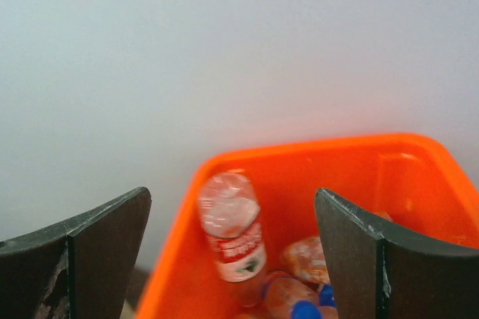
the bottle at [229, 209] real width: 6.2 cm
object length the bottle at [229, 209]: 17.4 cm
